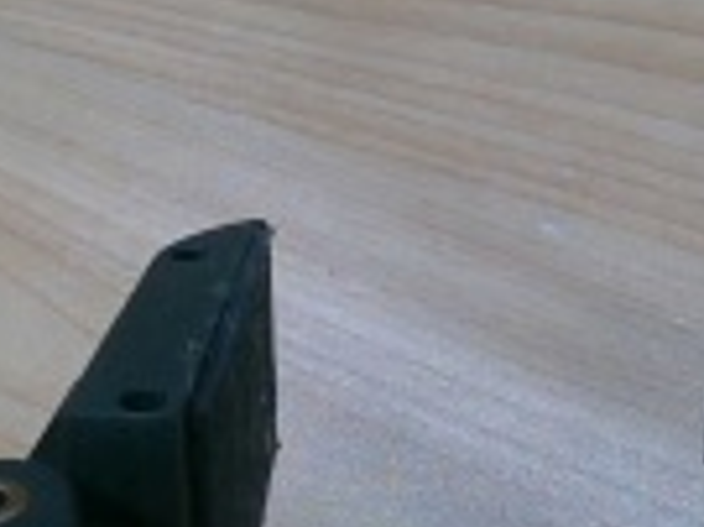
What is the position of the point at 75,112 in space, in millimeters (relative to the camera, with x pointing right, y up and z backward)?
(-42, 23, -178)

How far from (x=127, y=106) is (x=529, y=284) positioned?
0.231ft

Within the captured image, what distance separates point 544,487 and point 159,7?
107mm

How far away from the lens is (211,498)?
78 millimetres

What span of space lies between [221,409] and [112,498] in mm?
10

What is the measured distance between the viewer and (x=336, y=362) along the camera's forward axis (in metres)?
0.142

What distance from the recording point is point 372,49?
0.582 ft

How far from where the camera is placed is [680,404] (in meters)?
0.132

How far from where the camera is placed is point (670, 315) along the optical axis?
0.139 meters

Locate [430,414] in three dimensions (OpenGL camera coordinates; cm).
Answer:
(0.9, -1.8, -13.5)

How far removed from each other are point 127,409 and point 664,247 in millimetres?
90

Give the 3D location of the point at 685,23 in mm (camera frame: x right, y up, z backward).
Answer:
(51, 37, -172)

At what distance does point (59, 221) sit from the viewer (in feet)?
0.535

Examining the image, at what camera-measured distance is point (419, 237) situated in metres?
0.153

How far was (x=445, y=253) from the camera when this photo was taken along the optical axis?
15.0cm

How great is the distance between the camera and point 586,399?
0.134m
